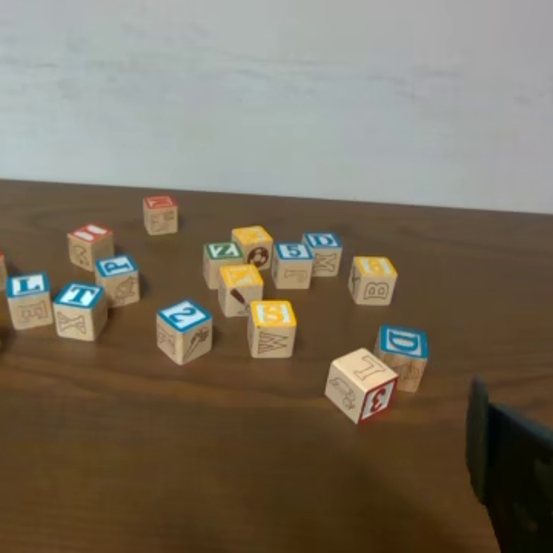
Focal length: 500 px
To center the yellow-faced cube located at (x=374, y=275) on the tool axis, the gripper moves 12.8 centimetres to the right and 9.8 centimetres down.
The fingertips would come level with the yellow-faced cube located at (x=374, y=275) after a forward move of 29.8 centimetres.
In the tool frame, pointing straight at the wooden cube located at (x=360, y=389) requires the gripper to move down.
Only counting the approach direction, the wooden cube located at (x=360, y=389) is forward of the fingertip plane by 17.4 centimetres.
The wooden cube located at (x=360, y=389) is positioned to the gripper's right.
